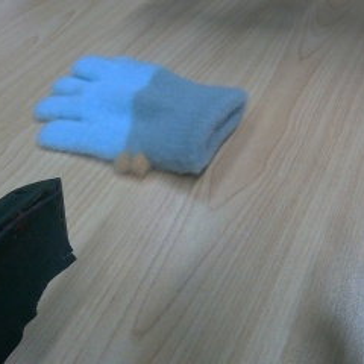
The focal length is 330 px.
What is the distance between the blue-and-grey glove at pixel (144, 114) and the spot at (260, 346), measured point to point?
It comes to 12.3 cm.
Calculate the distance from the spot at (152, 29) to the spot at (220, 240).
Just about 20.0 cm.
What distance is the blue-and-grey glove at pixel (144, 114) from the camera at?
That's 17.8 cm.
